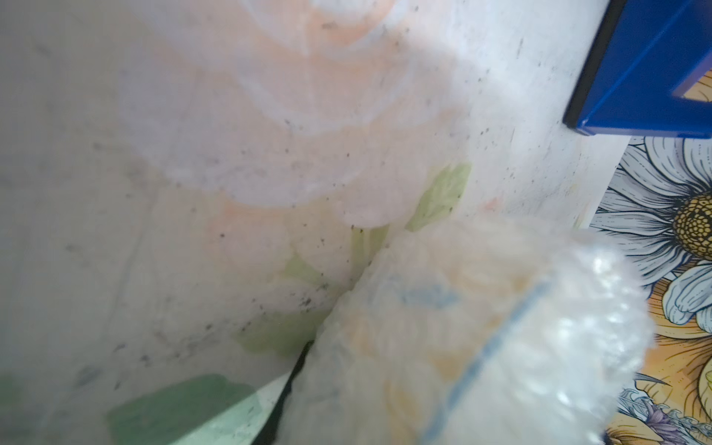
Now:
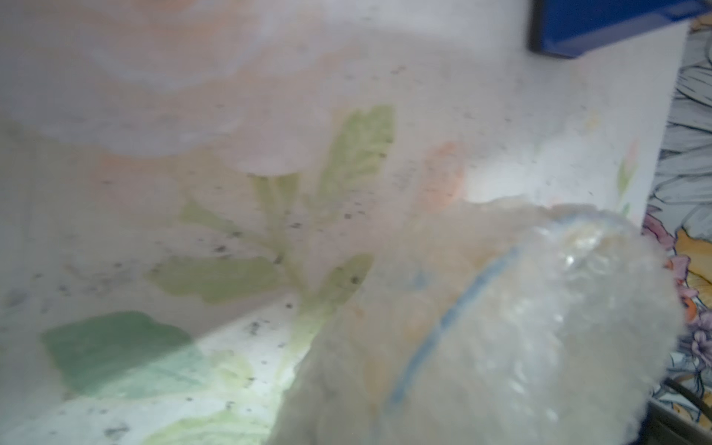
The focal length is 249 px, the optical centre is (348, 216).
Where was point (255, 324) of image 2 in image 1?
hidden
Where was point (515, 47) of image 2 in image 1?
[556, 120]
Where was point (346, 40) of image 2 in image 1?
[459, 99]
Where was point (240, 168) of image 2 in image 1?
[346, 220]
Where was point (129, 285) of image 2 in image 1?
[213, 347]
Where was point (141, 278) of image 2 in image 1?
[226, 338]
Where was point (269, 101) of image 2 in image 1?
[388, 153]
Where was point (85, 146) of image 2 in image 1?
[212, 194]
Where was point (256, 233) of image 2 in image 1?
[340, 284]
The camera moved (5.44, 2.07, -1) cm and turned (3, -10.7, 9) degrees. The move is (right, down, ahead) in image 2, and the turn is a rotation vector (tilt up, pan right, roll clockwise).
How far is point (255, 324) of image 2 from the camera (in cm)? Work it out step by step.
Match in image 1: hidden, so can't triangulate
Depth ≈ 10.7 cm
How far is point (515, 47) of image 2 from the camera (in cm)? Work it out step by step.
Match in image 1: (556, 120)
Lens distortion: small, but non-square pixels can throw off triangulation
Depth ≈ 15.2 cm
